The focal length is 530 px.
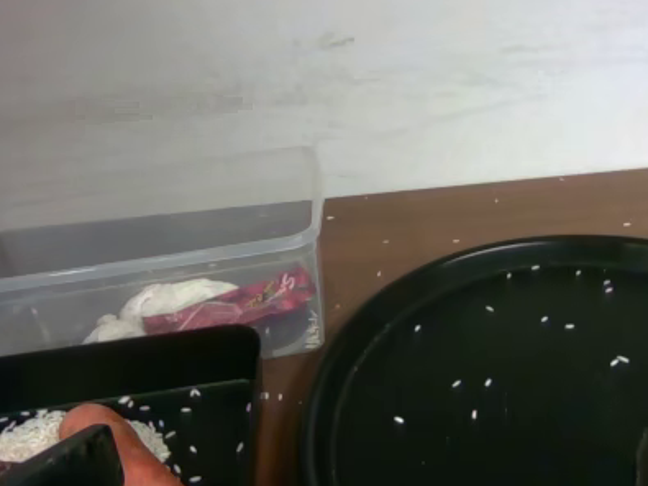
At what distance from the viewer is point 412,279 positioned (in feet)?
1.351

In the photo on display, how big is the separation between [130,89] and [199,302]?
1.110 feet

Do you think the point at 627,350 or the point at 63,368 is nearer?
the point at 627,350

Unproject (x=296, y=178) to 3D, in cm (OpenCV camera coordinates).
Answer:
(-3.0, -7.4, 62.2)

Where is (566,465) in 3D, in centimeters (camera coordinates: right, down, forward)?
(12.7, 11.6, 26.1)

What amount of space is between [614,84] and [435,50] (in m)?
0.198

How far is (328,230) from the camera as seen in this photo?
55.6cm

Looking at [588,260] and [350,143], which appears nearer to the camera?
[588,260]

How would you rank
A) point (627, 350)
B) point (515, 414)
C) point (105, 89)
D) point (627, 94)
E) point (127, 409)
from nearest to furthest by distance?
point (515, 414) → point (627, 350) → point (127, 409) → point (627, 94) → point (105, 89)

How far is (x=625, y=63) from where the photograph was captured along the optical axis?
0.534m

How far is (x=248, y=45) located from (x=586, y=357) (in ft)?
1.444

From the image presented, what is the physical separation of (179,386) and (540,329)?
0.822 ft

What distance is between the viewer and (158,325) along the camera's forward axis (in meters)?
0.370

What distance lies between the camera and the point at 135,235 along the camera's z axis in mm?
590

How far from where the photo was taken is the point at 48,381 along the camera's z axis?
0.363 m

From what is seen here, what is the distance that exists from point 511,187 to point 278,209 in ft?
0.869

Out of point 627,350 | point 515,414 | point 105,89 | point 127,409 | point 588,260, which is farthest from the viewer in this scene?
point 105,89

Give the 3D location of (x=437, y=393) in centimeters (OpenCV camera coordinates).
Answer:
(7.1, 9.3, 32.2)

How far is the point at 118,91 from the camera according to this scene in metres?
0.600

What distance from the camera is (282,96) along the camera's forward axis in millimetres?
586

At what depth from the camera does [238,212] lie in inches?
20.25

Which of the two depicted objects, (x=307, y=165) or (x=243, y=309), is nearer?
(x=243, y=309)

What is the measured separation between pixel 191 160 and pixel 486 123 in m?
0.335
